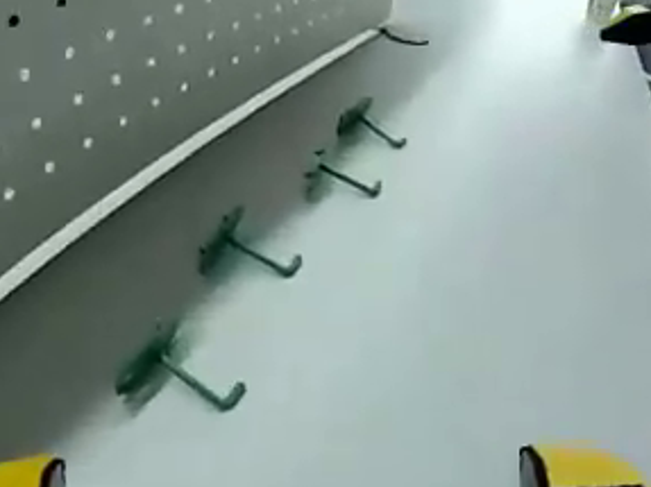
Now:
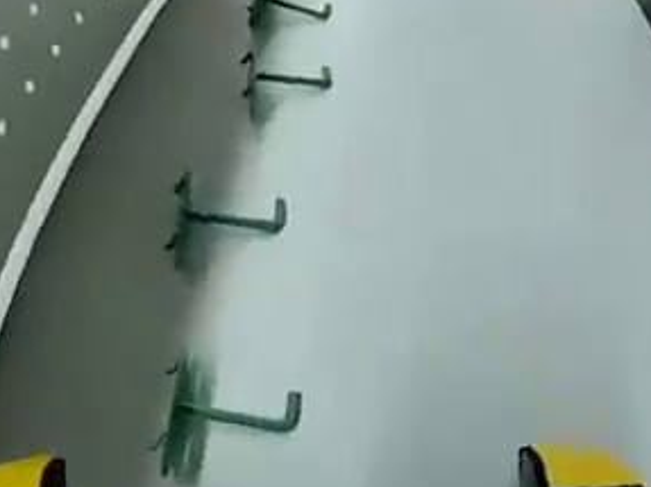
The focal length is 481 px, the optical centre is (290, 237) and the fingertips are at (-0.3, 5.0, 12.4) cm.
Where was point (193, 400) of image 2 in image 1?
[167, 356]
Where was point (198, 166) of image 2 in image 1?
[250, 210]
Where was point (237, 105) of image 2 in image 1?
[297, 182]
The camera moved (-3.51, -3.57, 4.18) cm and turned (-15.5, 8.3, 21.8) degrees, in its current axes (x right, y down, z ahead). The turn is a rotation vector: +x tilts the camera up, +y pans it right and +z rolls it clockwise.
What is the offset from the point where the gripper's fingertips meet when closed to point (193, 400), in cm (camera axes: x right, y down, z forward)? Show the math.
In image 1: (167, 356)
Lens distortion: small
Corrected for the turn = (167, 356) rotated by (15.5, -8.3, -21.8) degrees = (127, 279)
Disparity in y = 279 - 400 = -121 px
Pixels from centre = 279 - 237 = 42 px
Depth = (focal length · move down - pixels from centre · move ahead) / disparity = (481 · (-3.57) - 42 · 4.18) / (-121) = (-1717.17 - 175.56) / (-121) = -1892.73 / (-121) = 15.6 cm
Right of the camera ≈ -3.3 cm
Down from the camera ≈ 5.7 cm
From the fingertips = (right, down, depth) - fingertips = (-3.3, 5.7, 15.6) - (-0.3, 5.0, 12.4) = (-3.0, 0.7, 3.2) cm
Between the fingers? no
